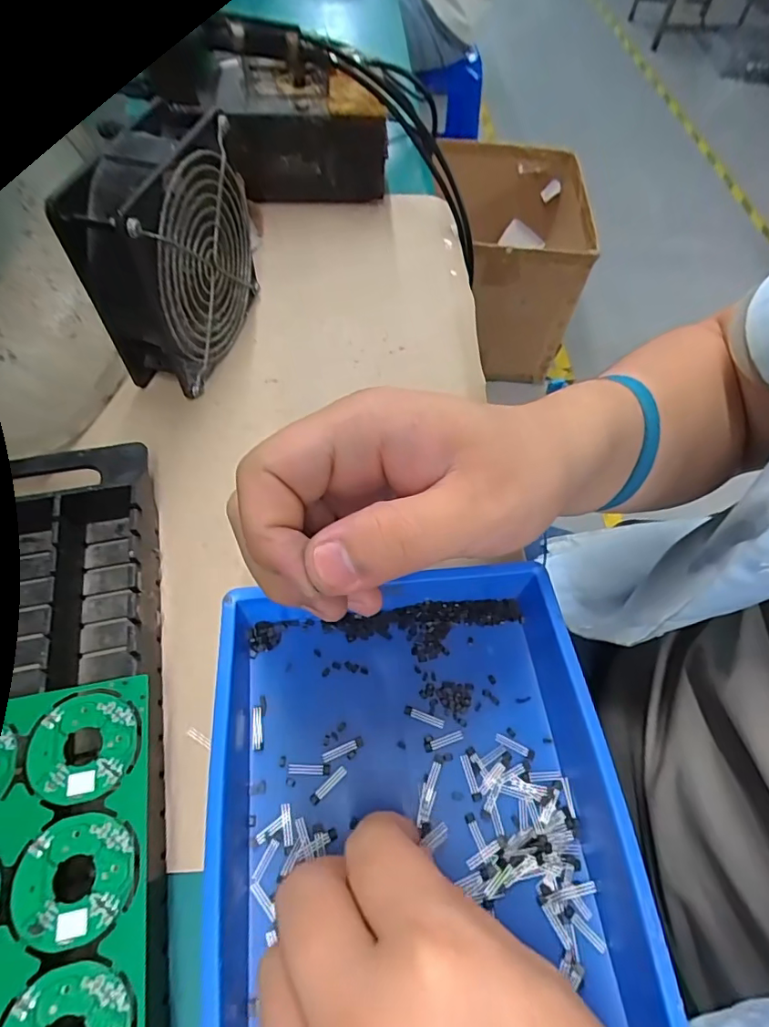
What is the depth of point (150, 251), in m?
0.285
